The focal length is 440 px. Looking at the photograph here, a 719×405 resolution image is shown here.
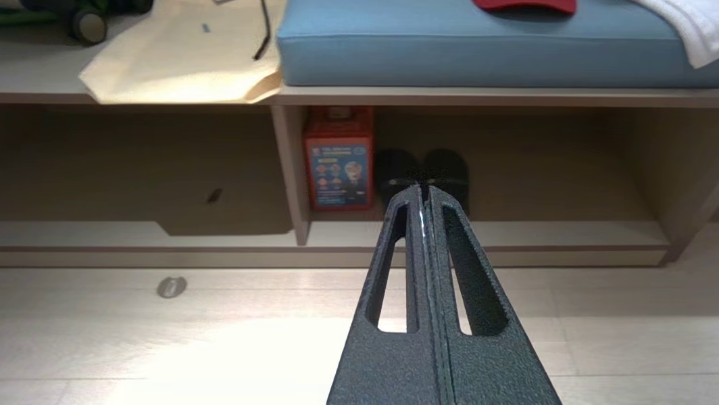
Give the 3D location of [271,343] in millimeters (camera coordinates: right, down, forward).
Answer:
(-166, 269, 841)

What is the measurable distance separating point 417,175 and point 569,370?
1.661 ft

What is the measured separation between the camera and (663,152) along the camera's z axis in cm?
92.6

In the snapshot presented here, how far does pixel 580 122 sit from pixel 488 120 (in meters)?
0.260

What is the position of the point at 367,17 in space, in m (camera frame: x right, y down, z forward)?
(0.014, -0.274, 0.659)

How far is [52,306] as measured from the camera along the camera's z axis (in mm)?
915

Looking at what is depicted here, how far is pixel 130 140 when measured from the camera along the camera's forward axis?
1193mm

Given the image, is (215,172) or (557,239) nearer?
(557,239)

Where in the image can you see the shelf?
[491,235]

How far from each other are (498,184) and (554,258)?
0.223 metres

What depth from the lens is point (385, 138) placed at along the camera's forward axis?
1164mm

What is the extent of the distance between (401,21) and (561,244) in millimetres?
570

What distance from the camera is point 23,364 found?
2.715ft

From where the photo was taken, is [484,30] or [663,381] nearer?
[484,30]

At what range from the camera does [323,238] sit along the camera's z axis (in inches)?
36.81

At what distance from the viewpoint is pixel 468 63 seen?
0.659 m

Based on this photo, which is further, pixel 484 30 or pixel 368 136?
pixel 368 136

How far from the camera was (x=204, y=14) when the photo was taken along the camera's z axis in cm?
88.5
